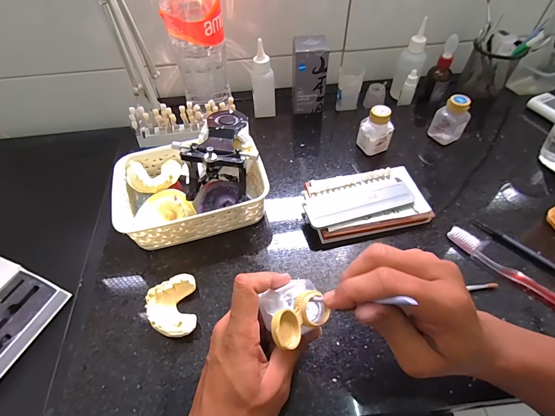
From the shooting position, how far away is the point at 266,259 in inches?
15.86

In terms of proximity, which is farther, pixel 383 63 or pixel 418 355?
pixel 383 63

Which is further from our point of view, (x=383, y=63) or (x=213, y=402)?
(x=383, y=63)

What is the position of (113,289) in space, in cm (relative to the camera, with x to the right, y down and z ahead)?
(-20.2, 10.1, 38.3)

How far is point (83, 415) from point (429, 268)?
13.74 inches

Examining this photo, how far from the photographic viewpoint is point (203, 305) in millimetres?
371

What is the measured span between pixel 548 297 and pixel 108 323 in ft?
1.660

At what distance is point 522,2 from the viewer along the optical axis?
1.932ft

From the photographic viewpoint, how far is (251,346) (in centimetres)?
26.2

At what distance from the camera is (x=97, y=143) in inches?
26.67

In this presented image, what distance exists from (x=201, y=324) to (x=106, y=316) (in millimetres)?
113

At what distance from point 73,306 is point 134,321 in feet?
0.500

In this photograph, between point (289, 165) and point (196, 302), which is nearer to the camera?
point (196, 302)

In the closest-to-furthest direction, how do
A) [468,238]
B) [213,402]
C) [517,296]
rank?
[213,402], [517,296], [468,238]

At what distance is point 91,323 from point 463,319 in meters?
0.377

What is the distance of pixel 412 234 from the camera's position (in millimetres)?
418

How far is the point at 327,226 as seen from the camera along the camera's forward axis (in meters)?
0.401

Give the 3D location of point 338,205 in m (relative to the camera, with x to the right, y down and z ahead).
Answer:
(0.083, -0.004, 0.424)

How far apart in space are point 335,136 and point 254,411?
1.422ft

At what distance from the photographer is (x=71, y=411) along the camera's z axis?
30.6cm

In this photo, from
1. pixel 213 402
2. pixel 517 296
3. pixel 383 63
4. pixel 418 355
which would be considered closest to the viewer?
pixel 418 355

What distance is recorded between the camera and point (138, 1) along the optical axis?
624mm

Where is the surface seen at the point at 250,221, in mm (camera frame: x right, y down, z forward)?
(-37, 19, 428)
